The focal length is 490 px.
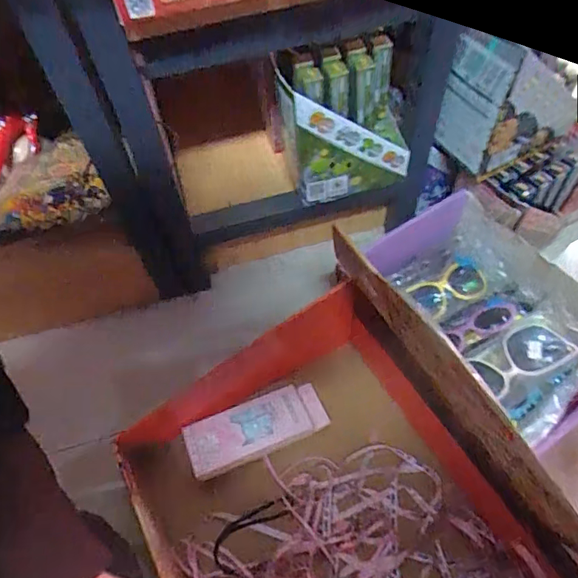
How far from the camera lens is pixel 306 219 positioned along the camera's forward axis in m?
0.646

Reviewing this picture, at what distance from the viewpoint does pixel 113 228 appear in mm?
586

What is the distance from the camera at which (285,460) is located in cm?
54.3

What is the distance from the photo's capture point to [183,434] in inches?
21.52

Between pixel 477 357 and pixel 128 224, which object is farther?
pixel 128 224

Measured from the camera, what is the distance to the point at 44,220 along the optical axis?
55.0 centimetres

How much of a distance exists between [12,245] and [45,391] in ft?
0.597

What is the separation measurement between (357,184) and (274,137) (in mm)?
135

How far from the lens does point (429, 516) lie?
51.1cm

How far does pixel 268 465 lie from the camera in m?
0.535

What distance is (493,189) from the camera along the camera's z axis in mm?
570

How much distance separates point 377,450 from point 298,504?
0.350 feet

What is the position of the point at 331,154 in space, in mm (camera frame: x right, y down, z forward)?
(47, -150, 540)

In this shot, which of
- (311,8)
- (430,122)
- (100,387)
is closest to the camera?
(311,8)

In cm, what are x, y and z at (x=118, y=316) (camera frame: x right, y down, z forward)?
(-23.1, 3.7, 65.7)

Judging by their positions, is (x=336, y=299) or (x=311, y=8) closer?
(x=311, y=8)

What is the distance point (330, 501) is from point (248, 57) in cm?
47.1

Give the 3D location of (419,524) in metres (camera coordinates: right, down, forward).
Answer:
(0.136, 0.246, 0.507)

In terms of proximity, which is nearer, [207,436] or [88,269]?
[207,436]

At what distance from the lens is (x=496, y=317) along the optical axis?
55.4cm

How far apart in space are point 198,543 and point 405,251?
1.331ft

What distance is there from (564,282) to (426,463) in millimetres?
251

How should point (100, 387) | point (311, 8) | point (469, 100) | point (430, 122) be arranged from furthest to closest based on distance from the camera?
point (100, 387) → point (430, 122) → point (469, 100) → point (311, 8)
